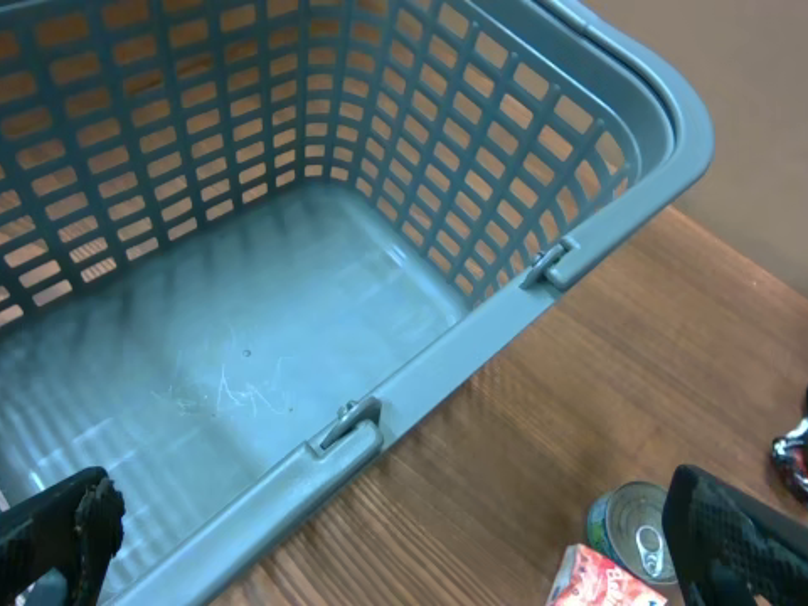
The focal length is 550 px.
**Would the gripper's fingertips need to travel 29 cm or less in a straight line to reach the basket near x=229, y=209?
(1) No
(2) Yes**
1

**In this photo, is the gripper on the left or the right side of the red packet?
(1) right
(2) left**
2

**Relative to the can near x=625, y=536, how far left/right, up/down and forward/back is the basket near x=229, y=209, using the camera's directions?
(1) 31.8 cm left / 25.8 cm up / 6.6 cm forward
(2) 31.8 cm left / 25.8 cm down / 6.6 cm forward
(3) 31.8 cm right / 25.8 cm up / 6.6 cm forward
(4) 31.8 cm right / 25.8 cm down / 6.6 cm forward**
1

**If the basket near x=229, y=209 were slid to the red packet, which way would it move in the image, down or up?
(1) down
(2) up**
1

